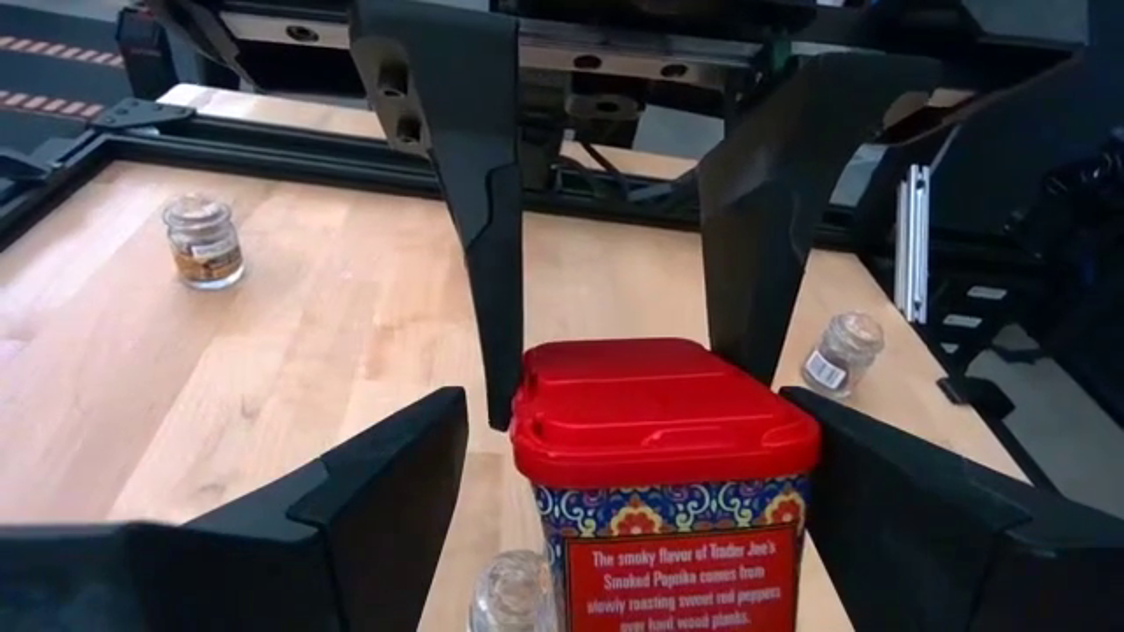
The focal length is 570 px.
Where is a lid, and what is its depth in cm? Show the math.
Position in the image: (641, 413)
Edge pixels: (514, 417), (795, 407)
Size in the image = √((795 − 514)² + (417 − 407)²) = 281 px
True size ≈ 4.3 cm
Distance from the camera = focal length × true size / size in the image = 570 × 4.3 / 281 = 8.7 cm
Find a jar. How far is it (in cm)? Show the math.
Position in the image: (197, 216)
Edge pixels: (192, 195), (215, 289)
Size in the image = √((215 − 192)² + (289 − 195)²) = 97 px
True size ≈ 6.4 cm
Distance from the camera = focal length × true size / size in the image = 570 × 6.4 / 97 = 37.6 cm
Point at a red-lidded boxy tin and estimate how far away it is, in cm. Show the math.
Position in the image: (664, 450)
Edge pixels: (533, 485), (806, 485)
Size in the image = 806 − 533 = 273 px
True size ≈ 3.9 cm
Distance from the camera = focal length × true size / size in the image = 570 × 3.9 / 273 = 8.1 cm
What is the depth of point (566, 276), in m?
0.481
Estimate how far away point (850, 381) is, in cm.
41.9
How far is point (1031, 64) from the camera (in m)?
0.116
